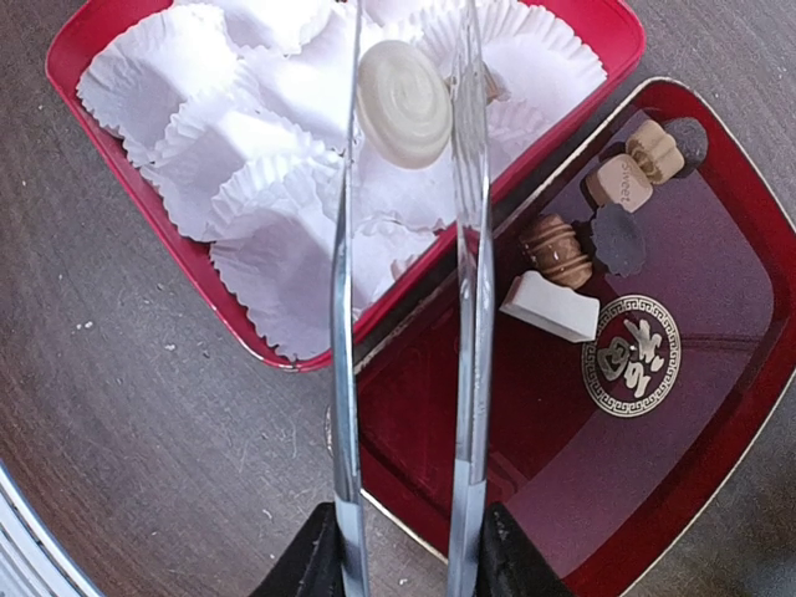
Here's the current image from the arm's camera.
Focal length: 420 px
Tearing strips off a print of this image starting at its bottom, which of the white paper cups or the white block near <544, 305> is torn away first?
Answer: the white block
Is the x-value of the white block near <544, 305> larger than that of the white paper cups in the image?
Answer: yes
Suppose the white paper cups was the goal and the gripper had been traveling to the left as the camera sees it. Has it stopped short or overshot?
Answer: stopped short
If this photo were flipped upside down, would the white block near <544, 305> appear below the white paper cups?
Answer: no
